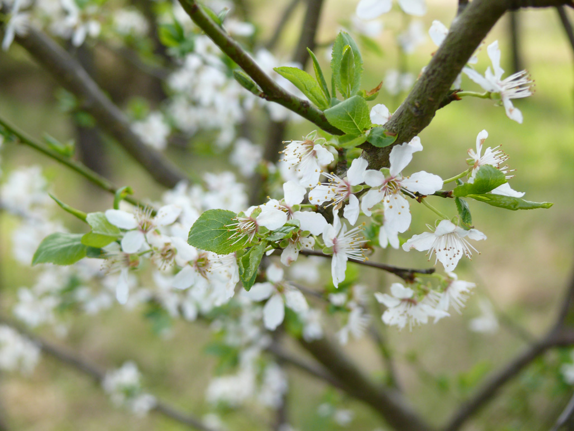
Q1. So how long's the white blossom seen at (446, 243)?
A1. 0.9 in.

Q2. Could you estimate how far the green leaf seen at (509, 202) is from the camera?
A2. 5.5 in.

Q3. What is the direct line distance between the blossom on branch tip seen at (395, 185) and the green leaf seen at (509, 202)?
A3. 1.1 in.

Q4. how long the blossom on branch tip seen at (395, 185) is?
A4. 1.0 in.

